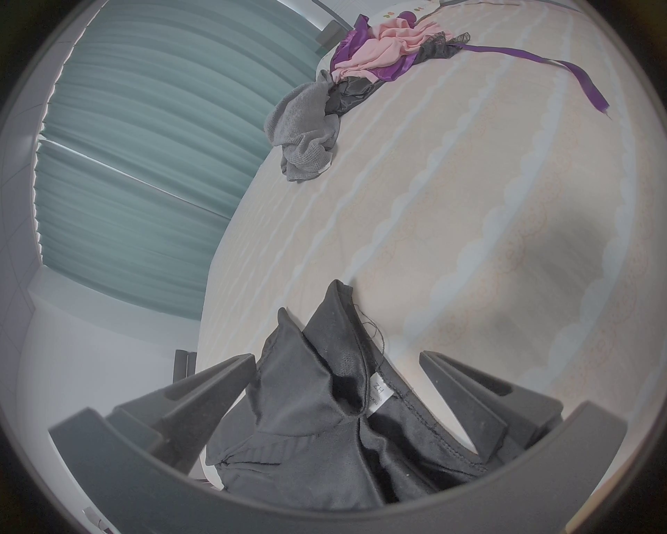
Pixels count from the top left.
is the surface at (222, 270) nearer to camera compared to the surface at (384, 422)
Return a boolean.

False

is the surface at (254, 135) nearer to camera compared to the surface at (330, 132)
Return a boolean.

False

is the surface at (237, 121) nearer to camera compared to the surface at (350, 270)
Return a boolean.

False

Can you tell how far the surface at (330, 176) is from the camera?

26.0 cm.

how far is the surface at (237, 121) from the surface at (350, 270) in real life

156.4 cm.

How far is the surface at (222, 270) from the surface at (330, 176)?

75.3 cm.

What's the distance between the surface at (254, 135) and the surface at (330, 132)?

127.5 cm.

